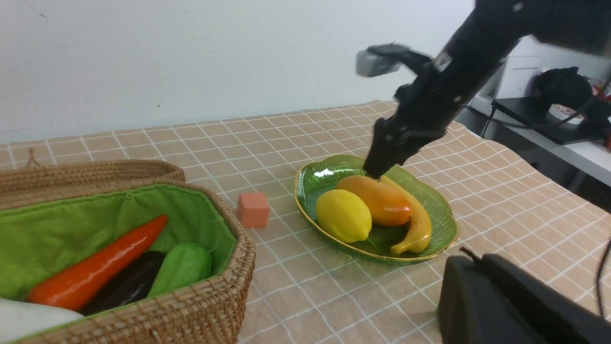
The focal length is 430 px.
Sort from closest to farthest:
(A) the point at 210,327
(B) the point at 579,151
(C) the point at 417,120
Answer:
1. (A) the point at 210,327
2. (C) the point at 417,120
3. (B) the point at 579,151

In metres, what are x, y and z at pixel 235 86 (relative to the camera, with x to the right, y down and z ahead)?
(-0.143, -0.178, 0.845)

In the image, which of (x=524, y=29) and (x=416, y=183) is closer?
(x=524, y=29)

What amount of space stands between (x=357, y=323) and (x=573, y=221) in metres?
0.558

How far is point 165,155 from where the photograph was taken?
729 mm

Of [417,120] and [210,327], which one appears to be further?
[417,120]

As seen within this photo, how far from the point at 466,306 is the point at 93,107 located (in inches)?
29.11

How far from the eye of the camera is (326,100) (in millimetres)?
1015

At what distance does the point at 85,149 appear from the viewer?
69.6cm

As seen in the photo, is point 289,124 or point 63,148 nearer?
point 63,148

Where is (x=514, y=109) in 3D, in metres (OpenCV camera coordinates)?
(0.680, -0.226, 1.435)

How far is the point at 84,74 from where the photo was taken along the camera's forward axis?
669 mm

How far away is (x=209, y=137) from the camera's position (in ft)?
2.661

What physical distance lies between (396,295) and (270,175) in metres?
0.302

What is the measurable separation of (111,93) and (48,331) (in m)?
0.516

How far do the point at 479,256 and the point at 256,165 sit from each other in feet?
1.310

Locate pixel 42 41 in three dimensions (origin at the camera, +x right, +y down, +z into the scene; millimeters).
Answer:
(-375, -192, 609)

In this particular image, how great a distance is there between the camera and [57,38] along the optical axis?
24.32 inches

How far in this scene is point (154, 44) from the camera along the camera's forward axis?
2.312 feet

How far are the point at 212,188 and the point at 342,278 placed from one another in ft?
0.824

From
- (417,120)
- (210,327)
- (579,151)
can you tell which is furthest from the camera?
(579,151)

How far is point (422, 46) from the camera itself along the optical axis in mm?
1100

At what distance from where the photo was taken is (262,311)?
19.65 inches
